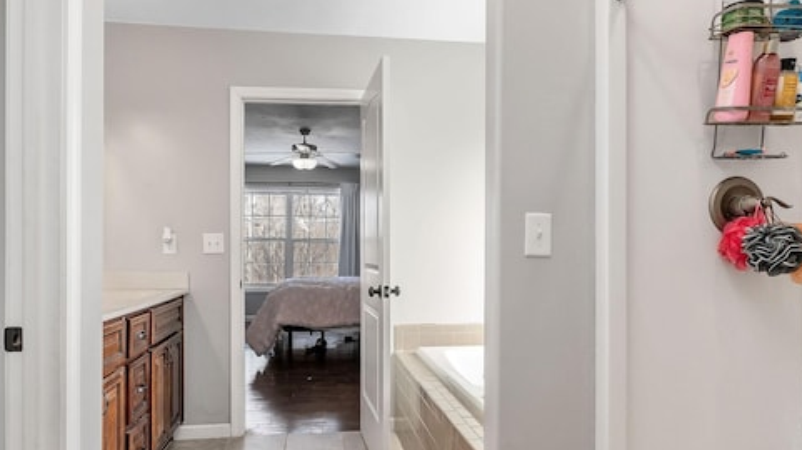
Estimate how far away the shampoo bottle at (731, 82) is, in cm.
121.2
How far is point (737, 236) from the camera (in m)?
1.288
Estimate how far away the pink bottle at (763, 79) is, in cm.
119.9
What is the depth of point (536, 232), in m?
1.382
